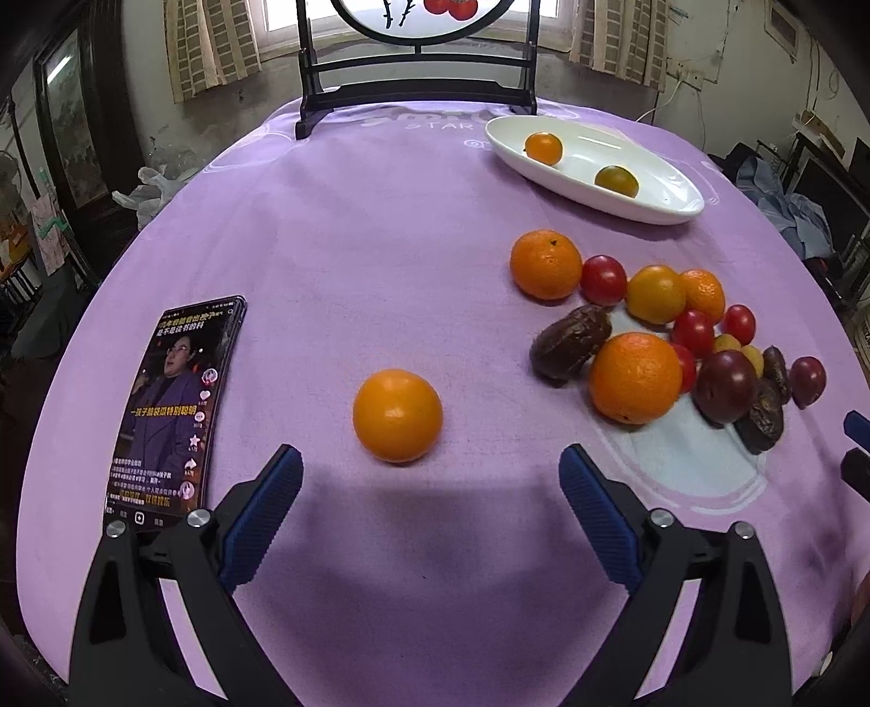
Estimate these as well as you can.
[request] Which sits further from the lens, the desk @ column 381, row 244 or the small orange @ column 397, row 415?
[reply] The desk, it's more distant.
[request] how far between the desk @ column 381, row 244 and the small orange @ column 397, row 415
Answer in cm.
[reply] I'd say 13.9 centimeters.
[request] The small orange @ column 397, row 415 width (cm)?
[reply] I'd estimate 3.5 centimeters.
